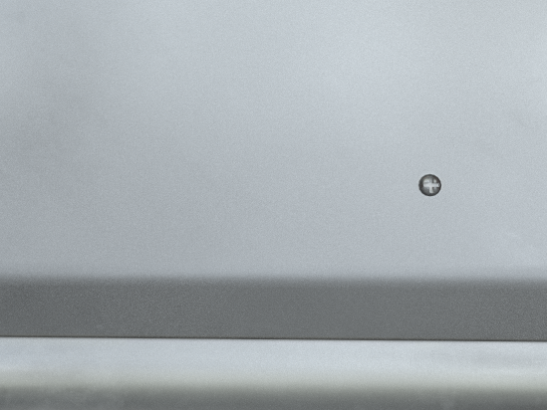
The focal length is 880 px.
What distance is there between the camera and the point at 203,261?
336mm

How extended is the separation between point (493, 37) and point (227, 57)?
0.34 feet

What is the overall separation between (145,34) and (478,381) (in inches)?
7.2

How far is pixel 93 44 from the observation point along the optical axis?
334 mm

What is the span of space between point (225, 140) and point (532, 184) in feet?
0.39

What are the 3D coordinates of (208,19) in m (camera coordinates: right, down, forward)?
(-0.03, -0.07, 0.34)

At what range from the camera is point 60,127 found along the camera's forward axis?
333mm

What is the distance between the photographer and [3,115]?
33 centimetres

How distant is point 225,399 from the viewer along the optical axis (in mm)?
338

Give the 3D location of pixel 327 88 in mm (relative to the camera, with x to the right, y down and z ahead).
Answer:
(21, -45, 341)

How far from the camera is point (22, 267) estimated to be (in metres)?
0.33

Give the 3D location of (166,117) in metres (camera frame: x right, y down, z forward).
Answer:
(-0.04, -0.03, 0.34)

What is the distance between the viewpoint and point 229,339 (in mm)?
347

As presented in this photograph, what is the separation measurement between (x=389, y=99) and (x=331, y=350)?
0.10 m

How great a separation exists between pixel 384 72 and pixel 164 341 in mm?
135

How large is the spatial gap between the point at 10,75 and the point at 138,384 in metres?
0.13

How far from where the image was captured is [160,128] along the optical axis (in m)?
0.34

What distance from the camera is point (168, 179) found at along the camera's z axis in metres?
0.34
